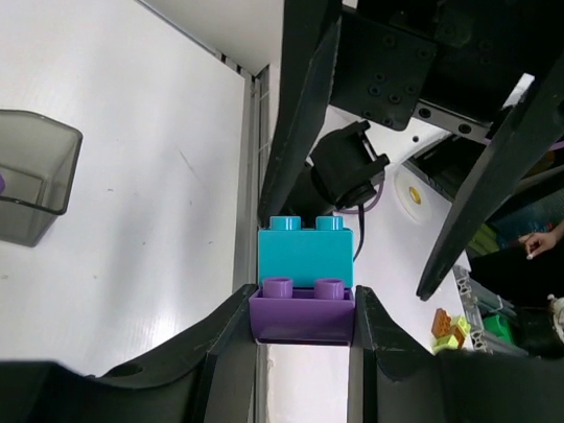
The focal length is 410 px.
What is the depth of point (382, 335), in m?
0.096
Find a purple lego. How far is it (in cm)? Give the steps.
Position in the image: (289, 315)
Edge pixels: (301, 344), (302, 289)
Size in pixels = sqrt((302 - 301)**2 + (344 - 289)**2) = 55 px
Physical size ~ 1.8 cm
Distance = focal length * physical size / size in pixels = 410 * 1.8 / 55 = 13.4 cm
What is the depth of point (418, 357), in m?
0.083
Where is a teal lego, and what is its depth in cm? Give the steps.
Position in the image: (305, 256)
Edge pixels: (258, 252), (352, 252)
Size in pixels = 352 - 258 = 94 px
Physical size ~ 3.1 cm
Distance = focal length * physical size / size in pixels = 410 * 3.1 / 94 = 13.5 cm
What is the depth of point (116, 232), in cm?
37.3
